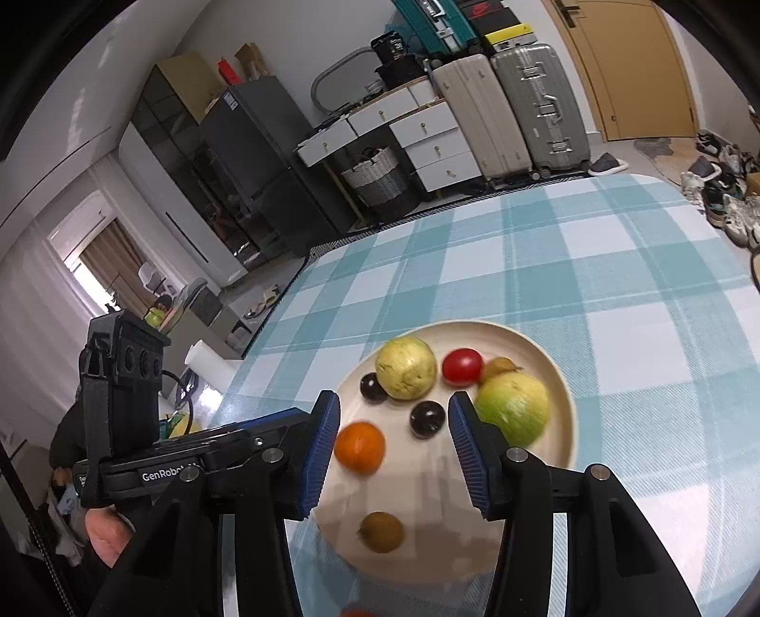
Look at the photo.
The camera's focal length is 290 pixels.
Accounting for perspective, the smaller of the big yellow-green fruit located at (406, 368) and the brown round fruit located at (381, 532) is the brown round fruit.
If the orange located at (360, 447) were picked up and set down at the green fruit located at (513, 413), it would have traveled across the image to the right.
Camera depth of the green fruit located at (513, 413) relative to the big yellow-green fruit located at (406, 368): closer.
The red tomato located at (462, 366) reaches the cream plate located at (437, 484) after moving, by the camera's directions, 20 mm left, 78 mm down and 29 mm back.
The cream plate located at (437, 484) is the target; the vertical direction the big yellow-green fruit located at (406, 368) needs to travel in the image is down.
